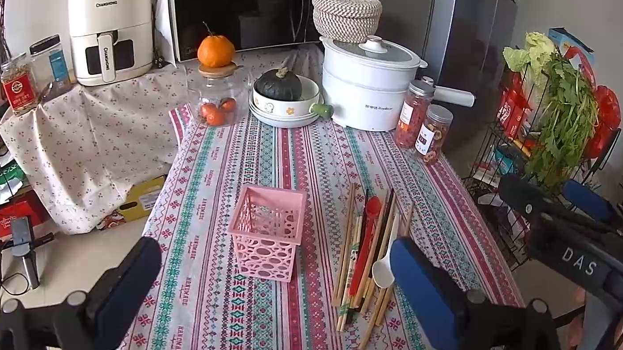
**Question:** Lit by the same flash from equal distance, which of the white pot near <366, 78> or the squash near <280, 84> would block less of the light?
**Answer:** the squash

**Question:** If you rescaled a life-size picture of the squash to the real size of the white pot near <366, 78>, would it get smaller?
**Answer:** no

